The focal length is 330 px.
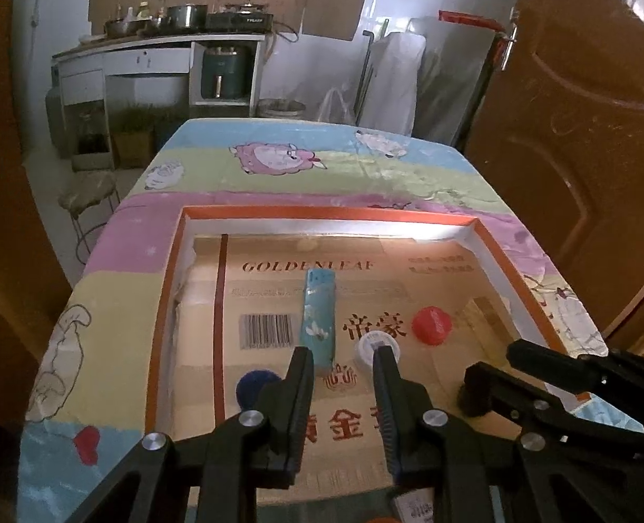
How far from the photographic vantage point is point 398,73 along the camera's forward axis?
1196mm

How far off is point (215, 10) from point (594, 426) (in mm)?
1880

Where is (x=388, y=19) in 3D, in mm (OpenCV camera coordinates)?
(378, -1518, 1579)

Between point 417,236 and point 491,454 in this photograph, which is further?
point 417,236

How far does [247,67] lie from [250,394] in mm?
1660

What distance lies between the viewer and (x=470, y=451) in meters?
0.061

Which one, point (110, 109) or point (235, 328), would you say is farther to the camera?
point (110, 109)

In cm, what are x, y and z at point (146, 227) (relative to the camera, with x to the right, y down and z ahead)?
(-17.2, -3.4, 28.2)

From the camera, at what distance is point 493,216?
1.340ft

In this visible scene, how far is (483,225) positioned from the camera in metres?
0.315

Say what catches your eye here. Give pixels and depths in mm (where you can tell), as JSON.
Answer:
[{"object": "red cap", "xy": [432, 325], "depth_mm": 225}, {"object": "white bottle cap", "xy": [374, 346]}, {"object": "dark blue cap", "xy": [253, 387]}]

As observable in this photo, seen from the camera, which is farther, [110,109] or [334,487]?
[110,109]

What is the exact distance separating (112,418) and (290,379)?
0.472 feet

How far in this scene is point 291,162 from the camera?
421 millimetres

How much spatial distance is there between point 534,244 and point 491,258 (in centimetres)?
14.6

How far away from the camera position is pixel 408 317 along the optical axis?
0.793ft

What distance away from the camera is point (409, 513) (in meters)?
0.131

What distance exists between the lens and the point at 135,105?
155.4 cm
